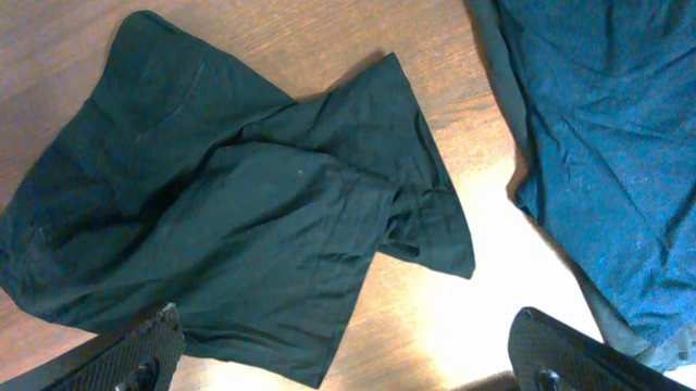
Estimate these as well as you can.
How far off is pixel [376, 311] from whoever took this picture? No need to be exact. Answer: 43 cm
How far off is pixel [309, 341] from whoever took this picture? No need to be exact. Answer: 44 cm
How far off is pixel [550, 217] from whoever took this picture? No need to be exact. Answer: 38 cm
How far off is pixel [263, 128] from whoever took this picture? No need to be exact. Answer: 41 cm
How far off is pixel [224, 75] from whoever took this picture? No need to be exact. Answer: 42 cm
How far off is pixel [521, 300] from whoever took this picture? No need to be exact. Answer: 42 cm
